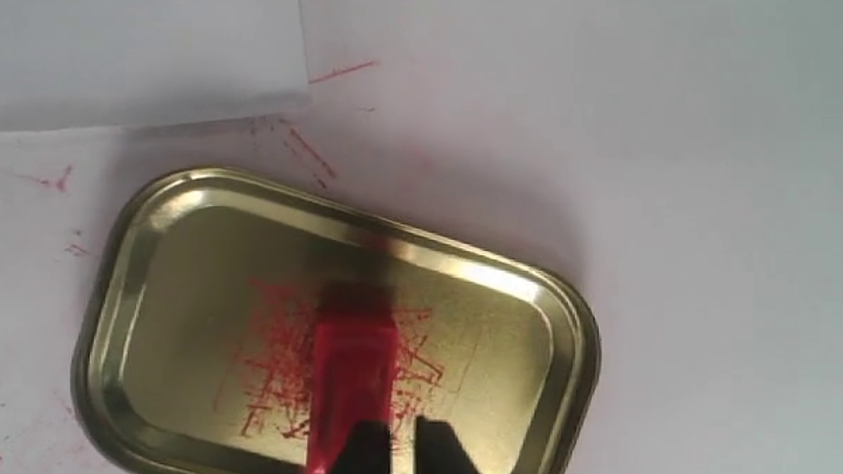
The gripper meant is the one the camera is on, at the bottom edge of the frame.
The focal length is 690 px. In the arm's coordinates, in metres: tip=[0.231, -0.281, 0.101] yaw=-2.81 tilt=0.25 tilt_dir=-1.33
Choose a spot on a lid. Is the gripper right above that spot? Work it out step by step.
Lid: at (104, 334)
Where the gripper would land: (393, 392)
Offset right in the picture ≈ -0.074 m
Offset up in the picture ≈ 0.013 m
Picture right, in the arm's axes = (cos(yaw), sin(yaw)) = (cos(-2.81), sin(-2.81)) = (-0.946, -0.326)
Picture up, in the arm's axes = (-sin(yaw), cos(yaw)) = (0.326, -0.946)
Move = offset right × picture right + offset up × picture up = -0.074 × (-0.946, -0.326) + 0.013 × (0.326, -0.946) = (0.074, 0.012) m
Target = tip + move = (0.231, -0.281) + (0.074, 0.012) = (0.305, -0.269) m
Length of the move = √(0.074² + 0.012²) = 0.075 m
Lined up (within 0.02 m)? 0.075 ≥ 0.02, so no
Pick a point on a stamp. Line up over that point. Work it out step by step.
Stamp: at (354, 352)
Where the gripper would land: (393, 392)
Offset right in the picture ≈ -0.010 m
Offset up in the picture ≈ 0.010 m
Picture right, in the arm's axes = (cos(yaw), sin(yaw)) = (cos(-2.81), sin(-2.81)) = (-0.946, -0.326)
Picture up, in the arm's axes = (-sin(yaw), cos(yaw)) = (0.326, -0.946)
Move = offset right × picture right + offset up × picture up = -0.010 × (-0.946, -0.326) + 0.010 × (0.326, -0.946) = (0.013, -0.006) m
Target = tip + move = (0.231, -0.281) + (0.013, -0.006) = (0.244, -0.287) m
Length of the move = √(0.013² + (-0.006)²) = 0.014 m
Lined up to begin with (within 0.02 m)? 0.014 < 0.02, so yes
